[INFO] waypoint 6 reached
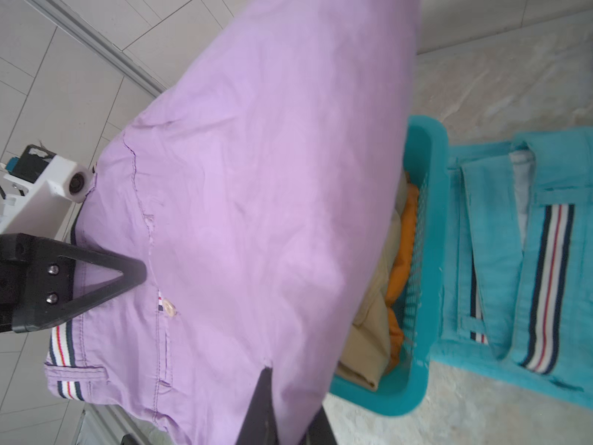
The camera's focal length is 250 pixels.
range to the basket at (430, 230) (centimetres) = 22.6
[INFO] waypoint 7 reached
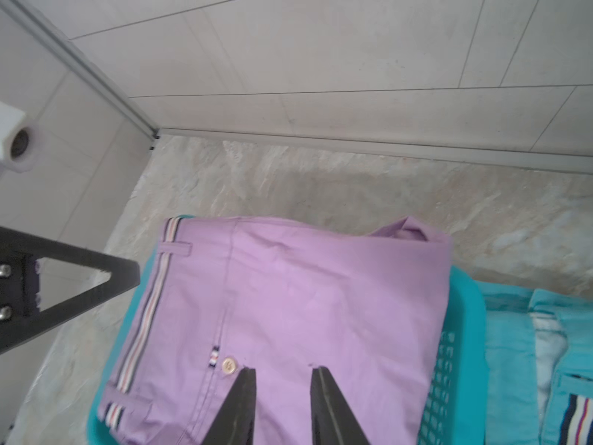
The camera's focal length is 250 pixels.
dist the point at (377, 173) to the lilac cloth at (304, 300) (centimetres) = 23.3
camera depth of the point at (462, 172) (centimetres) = 34.3
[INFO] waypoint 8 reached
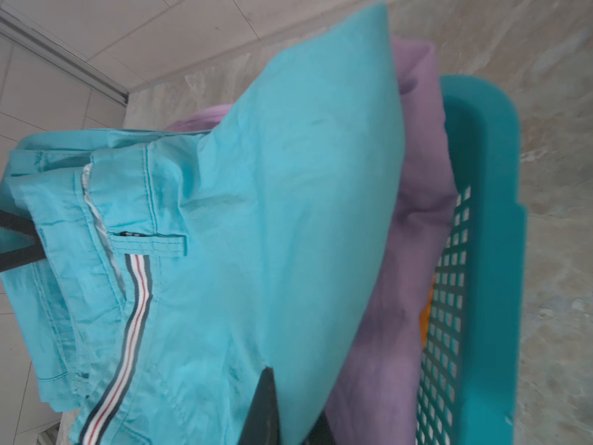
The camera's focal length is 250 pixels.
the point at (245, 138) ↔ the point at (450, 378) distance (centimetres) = 14.8
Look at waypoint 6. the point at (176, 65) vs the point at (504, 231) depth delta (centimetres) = 34.1
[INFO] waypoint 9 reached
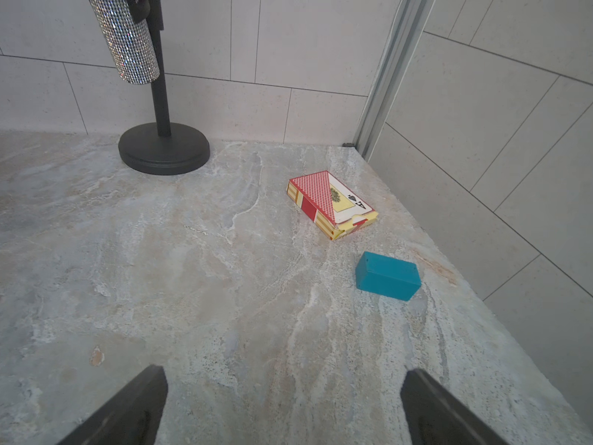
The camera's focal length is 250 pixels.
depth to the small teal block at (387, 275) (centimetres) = 23.6
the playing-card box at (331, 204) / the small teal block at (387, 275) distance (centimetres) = 11.0
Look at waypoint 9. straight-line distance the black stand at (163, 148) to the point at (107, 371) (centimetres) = 26.3
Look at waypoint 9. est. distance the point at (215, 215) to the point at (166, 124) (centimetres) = 16.2
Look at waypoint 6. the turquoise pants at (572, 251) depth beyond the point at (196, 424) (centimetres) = 6.9
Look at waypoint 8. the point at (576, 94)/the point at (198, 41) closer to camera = point at (576, 94)
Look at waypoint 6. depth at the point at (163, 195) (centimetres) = 18.7
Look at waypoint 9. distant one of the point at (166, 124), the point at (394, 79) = point at (394, 79)
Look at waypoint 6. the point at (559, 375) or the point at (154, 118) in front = point at (154, 118)
